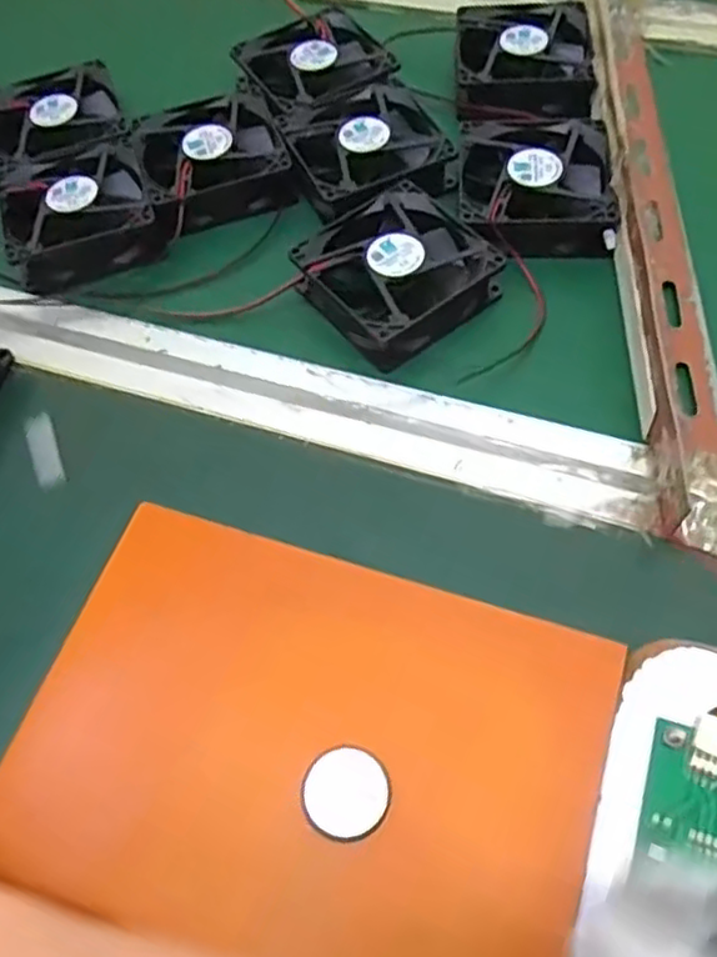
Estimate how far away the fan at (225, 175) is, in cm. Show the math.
Edges: (148, 181), (284, 142)
Actual size: about 8.2 cm
Apparent size = sqrt((284 - 148)^2 + (181 - 142)^2) = 141 px
Focal length: about 770 px
Distance = focal length * actual size / apparent size = 770 * 8.2 / 141 = 44.8 cm
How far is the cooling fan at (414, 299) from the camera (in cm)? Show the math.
Edges: (328, 322), (468, 228)
Actual size: about 8.6 cm
Apparent size = sqrt((468 - 328)^2 + (322 - 228)^2) = 169 px
Distance = focal length * actual size / apparent size = 770 * 8.6 / 169 = 39.2 cm
